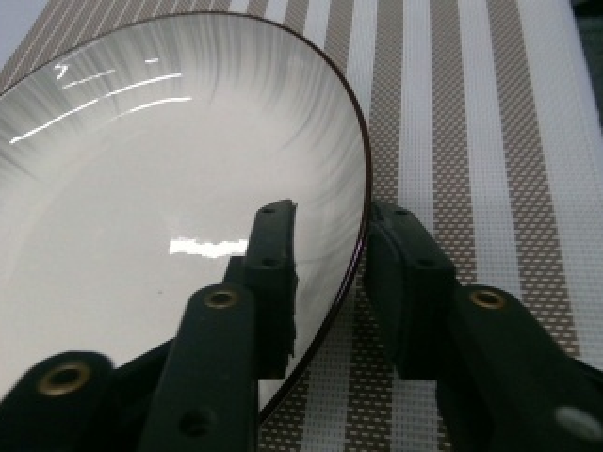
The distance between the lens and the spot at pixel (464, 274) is 11.6 centimeters.
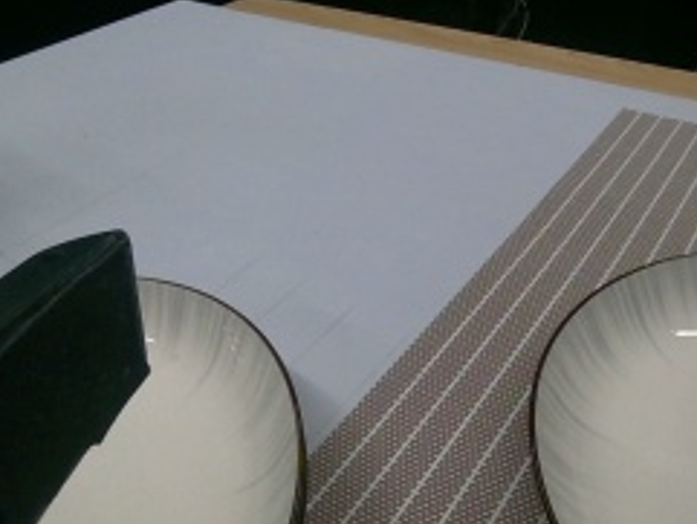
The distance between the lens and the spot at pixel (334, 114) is 42.8 centimeters.
